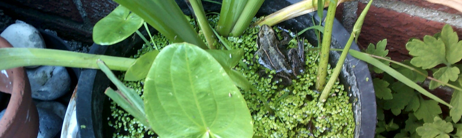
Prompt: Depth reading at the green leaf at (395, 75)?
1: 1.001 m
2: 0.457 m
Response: 2

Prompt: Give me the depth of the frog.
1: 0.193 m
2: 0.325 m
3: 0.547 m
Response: 3

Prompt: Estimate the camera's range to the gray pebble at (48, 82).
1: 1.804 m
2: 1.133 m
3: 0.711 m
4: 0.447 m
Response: 3

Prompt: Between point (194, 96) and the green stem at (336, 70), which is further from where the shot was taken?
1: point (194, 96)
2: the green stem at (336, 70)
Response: 2

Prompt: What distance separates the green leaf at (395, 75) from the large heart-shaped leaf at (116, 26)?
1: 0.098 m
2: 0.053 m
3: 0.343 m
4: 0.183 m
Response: 3

